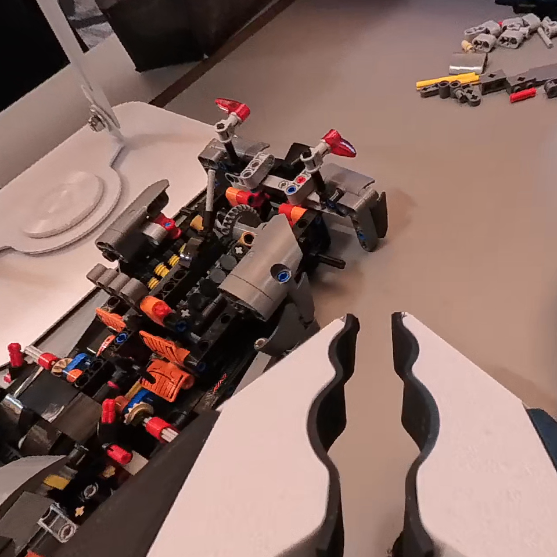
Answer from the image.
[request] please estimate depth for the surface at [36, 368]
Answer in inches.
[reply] 8.7 inches
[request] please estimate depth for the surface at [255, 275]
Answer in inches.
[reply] 8.2 inches
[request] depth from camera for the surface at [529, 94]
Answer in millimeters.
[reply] 293 millimeters
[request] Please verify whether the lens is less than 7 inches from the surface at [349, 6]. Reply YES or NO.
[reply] NO
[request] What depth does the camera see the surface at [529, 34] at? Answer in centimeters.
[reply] 33.9 centimeters
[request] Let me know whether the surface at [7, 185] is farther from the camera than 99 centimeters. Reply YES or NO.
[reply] NO
